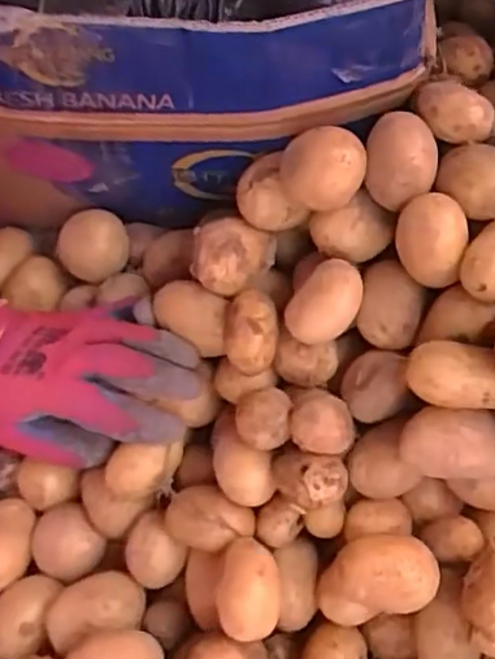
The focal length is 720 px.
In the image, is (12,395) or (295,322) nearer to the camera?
(295,322)

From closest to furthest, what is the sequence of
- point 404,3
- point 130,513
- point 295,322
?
point 404,3, point 295,322, point 130,513

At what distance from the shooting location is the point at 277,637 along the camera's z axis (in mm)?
444

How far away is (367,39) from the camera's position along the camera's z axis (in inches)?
14.84

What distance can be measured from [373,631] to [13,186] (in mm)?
369

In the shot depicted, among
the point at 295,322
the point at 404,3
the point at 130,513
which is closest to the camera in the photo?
the point at 404,3

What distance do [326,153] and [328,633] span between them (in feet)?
0.877

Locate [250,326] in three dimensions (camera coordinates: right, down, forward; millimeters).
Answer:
(2, -3, 419)

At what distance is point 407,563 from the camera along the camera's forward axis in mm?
381

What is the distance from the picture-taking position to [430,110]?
39.4 cm

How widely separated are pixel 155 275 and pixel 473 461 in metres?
0.257

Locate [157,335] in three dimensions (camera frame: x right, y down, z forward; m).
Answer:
(-0.054, 0.002, 0.454)

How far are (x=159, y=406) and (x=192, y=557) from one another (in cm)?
8.9

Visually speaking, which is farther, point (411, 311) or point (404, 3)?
point (411, 311)

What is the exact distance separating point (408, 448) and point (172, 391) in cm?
14.7

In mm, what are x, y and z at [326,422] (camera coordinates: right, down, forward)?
(44, 49, 396)

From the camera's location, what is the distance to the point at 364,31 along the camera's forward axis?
1.223ft

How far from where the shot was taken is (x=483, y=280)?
1.229ft

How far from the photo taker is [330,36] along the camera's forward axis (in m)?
0.374

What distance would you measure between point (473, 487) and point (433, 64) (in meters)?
0.263

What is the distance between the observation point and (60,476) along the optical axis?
50.3 cm

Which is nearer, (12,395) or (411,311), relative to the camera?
(411,311)

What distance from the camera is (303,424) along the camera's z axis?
0.397m
